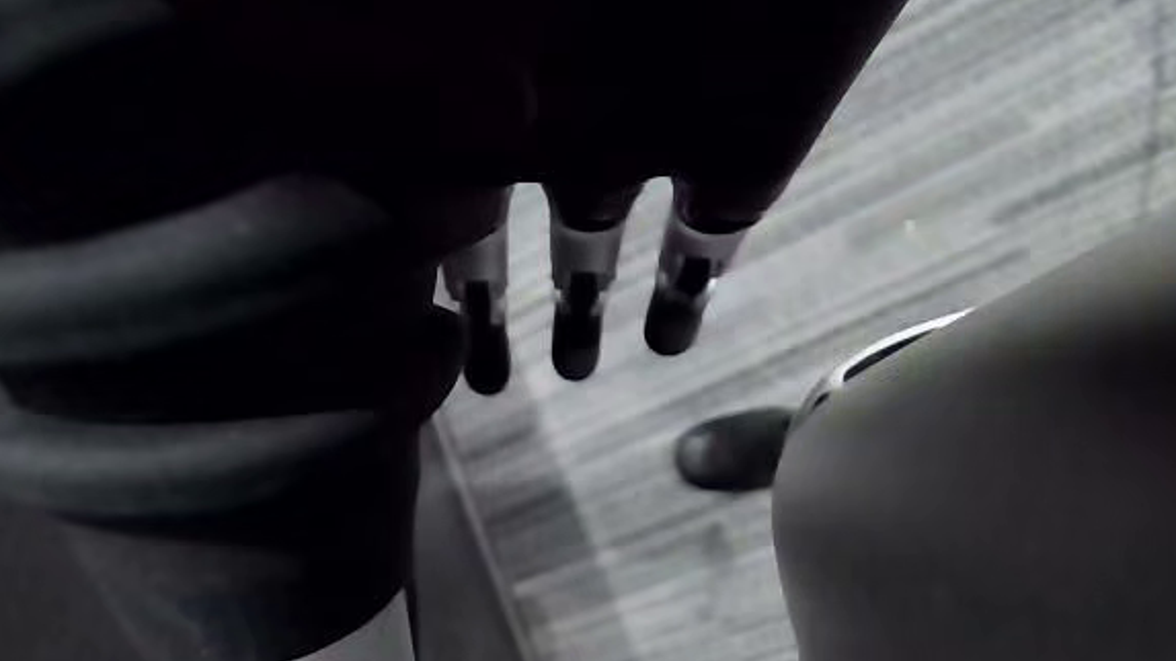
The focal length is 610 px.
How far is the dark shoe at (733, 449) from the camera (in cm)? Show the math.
Actual size ≈ 6.9 cm
Edges: (733, 415), (733, 491)
Apparent size = 491 - 415 = 76 px
Depth = focal length · actual size / apparent size = 610 · 6.9 / 76 = 55.4 cm
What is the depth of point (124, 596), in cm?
6.2
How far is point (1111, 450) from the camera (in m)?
0.112
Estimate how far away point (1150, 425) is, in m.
0.106
